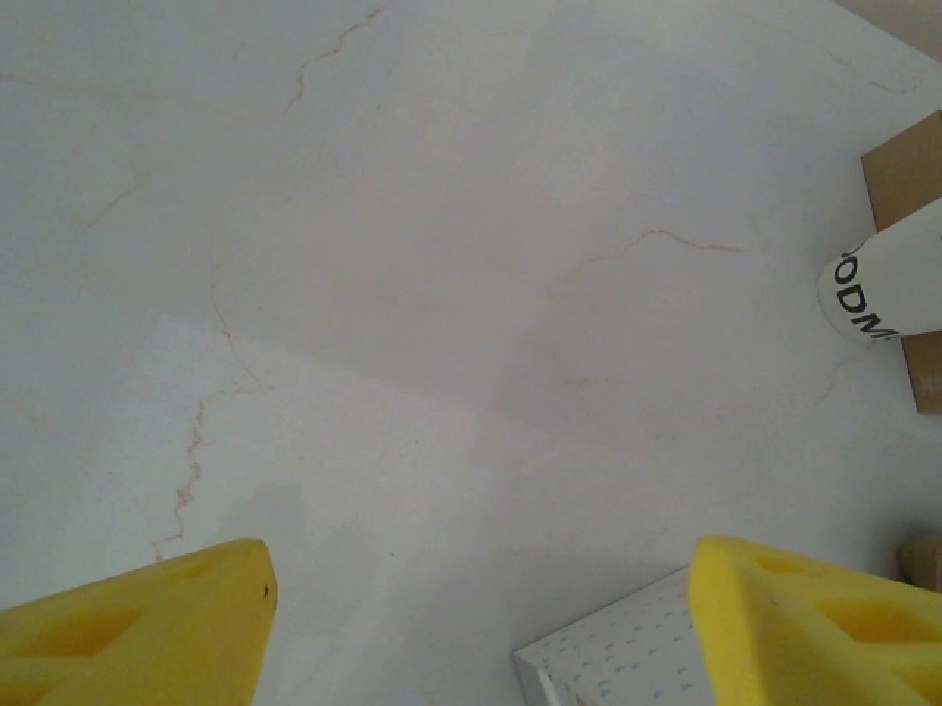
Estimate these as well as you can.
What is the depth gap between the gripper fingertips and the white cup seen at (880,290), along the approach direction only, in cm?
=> 26.5 centimeters forward.
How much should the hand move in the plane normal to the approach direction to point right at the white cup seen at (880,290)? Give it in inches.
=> You'd move 9.7 inches to the right and 1.8 inches down.
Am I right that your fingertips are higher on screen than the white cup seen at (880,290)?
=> No.
